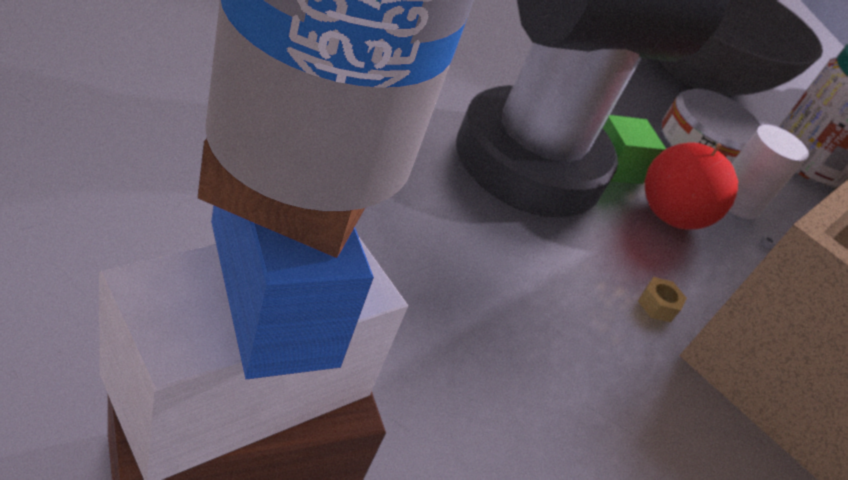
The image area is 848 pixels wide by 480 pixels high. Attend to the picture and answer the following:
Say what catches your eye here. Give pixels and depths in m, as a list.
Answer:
- cylinder (765,169): 0.587 m
- nut (662,299): 0.494 m

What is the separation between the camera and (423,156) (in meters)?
0.551

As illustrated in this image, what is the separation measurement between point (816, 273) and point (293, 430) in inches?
11.31

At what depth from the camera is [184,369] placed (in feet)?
0.766

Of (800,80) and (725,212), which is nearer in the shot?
(725,212)

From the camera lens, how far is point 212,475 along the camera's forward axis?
0.287 meters

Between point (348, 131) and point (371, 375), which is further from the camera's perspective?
point (371, 375)

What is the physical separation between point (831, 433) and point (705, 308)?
120 mm

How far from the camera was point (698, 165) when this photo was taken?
0.541m

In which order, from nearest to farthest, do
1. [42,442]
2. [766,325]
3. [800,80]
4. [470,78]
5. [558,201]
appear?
[42,442], [766,325], [558,201], [470,78], [800,80]

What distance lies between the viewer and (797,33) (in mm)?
782

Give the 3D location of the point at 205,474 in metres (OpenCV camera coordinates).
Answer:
(-0.083, 0.089, 0.285)

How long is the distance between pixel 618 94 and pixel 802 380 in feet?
0.704

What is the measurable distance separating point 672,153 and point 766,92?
0.327 m

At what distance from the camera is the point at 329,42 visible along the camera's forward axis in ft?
0.534

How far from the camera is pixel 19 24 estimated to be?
522 millimetres

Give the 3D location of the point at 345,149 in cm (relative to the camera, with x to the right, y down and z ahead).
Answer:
(-1.9, -2.2, 18.4)

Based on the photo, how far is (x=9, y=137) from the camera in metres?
0.446
